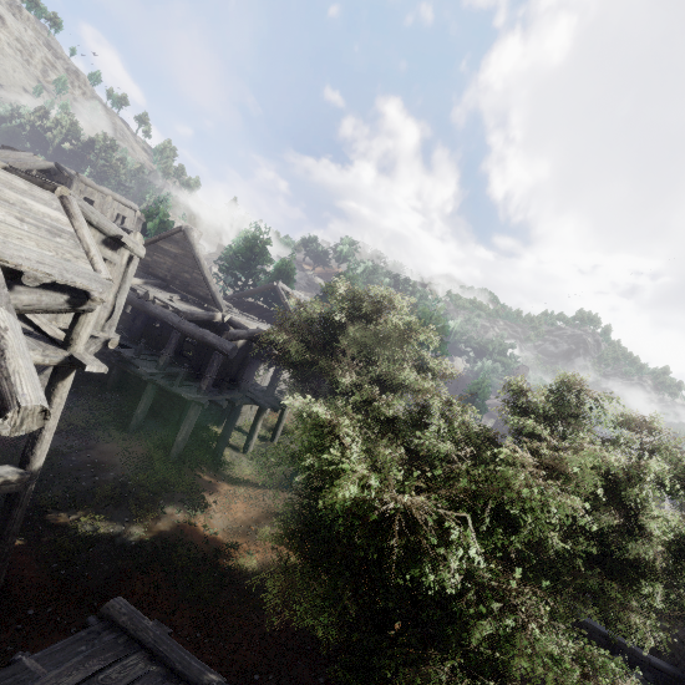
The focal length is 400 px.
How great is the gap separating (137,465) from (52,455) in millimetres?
2622

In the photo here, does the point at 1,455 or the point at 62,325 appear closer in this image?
the point at 62,325

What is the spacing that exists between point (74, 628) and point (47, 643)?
52 centimetres

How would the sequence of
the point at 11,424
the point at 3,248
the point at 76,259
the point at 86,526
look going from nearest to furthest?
the point at 11,424 → the point at 3,248 → the point at 76,259 → the point at 86,526

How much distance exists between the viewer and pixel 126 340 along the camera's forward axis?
19.0 metres

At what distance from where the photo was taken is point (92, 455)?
13.9m

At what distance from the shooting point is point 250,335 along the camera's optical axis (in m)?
17.0

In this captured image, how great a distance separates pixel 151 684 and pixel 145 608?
5.38 m

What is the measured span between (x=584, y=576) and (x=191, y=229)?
820 inches

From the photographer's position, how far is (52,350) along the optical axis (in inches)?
308

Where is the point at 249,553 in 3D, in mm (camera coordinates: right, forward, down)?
(-3043, 12759, 6982)

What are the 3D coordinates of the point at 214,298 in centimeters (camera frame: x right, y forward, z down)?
(-604, 1893, -204)

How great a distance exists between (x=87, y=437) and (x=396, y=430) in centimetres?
1233

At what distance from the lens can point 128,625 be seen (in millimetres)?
6110

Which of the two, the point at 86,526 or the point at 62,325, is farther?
the point at 86,526

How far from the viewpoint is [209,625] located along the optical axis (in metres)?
9.90

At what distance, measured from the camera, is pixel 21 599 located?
353 inches

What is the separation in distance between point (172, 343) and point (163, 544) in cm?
786

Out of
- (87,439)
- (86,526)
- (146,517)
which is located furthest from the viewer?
(87,439)

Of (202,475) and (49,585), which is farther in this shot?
(202,475)

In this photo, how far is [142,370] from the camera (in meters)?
15.6

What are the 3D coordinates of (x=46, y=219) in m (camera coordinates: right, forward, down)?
(-5.92, 8.02, -2.43)

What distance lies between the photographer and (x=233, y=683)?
28.4 feet
